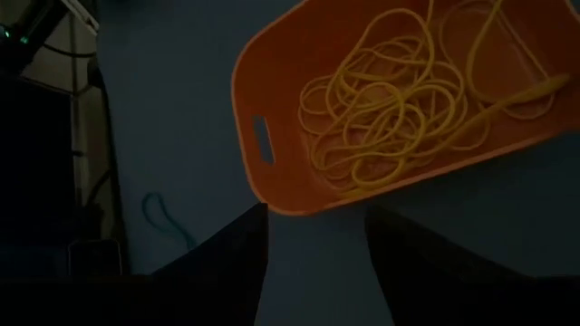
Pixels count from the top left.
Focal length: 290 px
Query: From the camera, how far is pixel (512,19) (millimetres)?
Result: Roughly 142mm from the viewpoint.
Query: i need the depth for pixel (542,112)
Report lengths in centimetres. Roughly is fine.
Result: Maybe 13cm.
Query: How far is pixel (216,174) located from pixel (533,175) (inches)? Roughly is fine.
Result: I get 8in.
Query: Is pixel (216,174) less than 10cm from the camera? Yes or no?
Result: No.
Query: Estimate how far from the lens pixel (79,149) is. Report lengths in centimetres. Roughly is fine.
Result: About 212cm.
